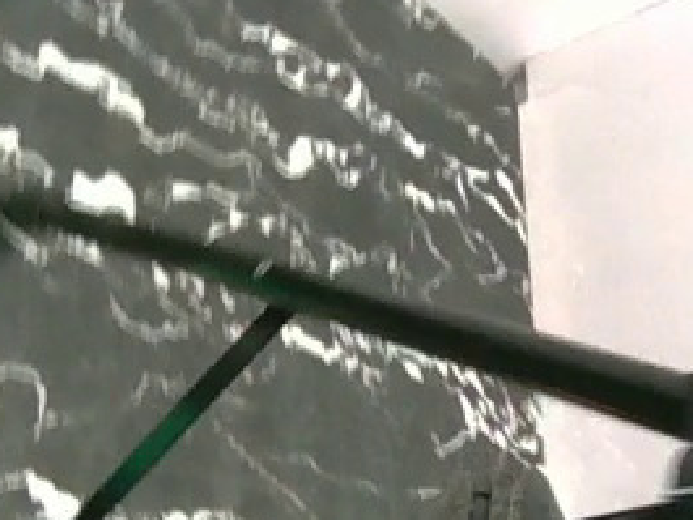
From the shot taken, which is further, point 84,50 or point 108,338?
point 84,50

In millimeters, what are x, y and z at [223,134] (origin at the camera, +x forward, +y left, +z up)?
(551, 54, 57)

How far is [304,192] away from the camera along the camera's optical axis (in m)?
0.587

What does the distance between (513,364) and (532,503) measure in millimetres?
116

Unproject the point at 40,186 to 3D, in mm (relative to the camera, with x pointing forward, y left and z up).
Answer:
(451, 111, 26)

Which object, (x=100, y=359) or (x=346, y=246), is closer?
(x=100, y=359)

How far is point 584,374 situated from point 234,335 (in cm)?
30.7

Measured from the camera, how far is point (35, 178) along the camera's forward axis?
17.83 inches

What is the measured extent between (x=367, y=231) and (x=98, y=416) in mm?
224

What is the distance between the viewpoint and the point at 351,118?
644mm

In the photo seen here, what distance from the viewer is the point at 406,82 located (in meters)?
0.704

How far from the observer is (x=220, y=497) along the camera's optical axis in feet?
1.557

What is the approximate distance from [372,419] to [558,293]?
0.244 metres

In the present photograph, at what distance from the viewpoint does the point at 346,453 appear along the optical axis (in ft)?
1.795

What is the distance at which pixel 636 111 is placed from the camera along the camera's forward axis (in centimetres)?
79.3

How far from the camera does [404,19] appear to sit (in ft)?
2.390

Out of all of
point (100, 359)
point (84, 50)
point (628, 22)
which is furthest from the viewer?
point (628, 22)

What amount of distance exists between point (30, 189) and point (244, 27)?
0.595ft

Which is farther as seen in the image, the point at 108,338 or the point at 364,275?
the point at 364,275

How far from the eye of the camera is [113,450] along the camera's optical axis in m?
0.439

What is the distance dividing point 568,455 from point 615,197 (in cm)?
18.6

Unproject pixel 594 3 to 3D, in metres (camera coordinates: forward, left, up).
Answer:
(0.815, -0.180, 0.184)

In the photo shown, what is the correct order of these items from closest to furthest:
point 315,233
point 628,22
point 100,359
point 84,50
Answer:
point 100,359, point 84,50, point 315,233, point 628,22
